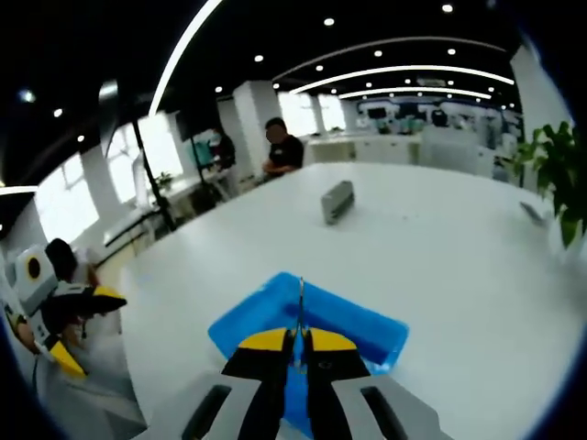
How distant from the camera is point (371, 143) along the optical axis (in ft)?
7.331

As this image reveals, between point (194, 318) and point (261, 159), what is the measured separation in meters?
3.813

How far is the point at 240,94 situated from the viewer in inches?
120.78

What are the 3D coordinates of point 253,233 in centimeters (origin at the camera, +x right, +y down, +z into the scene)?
(-10.8, -0.1, 48.0)

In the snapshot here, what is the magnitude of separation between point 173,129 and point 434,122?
6.022 m

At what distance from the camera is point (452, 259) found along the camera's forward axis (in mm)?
250

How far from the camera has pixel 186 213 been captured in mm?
2418

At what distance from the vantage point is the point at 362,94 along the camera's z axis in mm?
4907

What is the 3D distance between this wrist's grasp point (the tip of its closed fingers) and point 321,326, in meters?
0.106

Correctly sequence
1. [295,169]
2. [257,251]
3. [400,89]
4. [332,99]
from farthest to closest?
[332,99]
[400,89]
[295,169]
[257,251]

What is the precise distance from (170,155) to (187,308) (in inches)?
164.80

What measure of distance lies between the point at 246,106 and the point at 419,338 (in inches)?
162.52

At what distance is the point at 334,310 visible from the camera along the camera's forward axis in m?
0.199

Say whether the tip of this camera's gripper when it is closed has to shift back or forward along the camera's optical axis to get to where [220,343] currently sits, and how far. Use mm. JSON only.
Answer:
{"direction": "forward", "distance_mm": 43}

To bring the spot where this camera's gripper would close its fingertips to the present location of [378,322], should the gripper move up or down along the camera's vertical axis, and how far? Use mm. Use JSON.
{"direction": "down", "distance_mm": 21}

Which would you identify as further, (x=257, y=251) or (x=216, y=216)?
(x=216, y=216)

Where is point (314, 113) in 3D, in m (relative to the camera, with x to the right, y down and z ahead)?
(0.535, -3.667, 5.075)

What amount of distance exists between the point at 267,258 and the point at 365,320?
0.240 metres

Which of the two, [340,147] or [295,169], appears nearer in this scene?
[295,169]

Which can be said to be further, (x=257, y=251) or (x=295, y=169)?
(x=295, y=169)

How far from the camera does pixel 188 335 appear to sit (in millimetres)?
231

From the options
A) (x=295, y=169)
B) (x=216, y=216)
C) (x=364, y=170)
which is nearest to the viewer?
(x=216, y=216)

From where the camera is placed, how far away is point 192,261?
1.366 feet

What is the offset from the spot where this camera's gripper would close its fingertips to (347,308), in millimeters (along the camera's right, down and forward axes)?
(47, 14, 56)

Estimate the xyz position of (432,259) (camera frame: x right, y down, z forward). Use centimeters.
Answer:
(22.8, 4.4, 26.6)

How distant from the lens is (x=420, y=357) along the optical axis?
0.146 metres

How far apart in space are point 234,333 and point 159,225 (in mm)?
2087
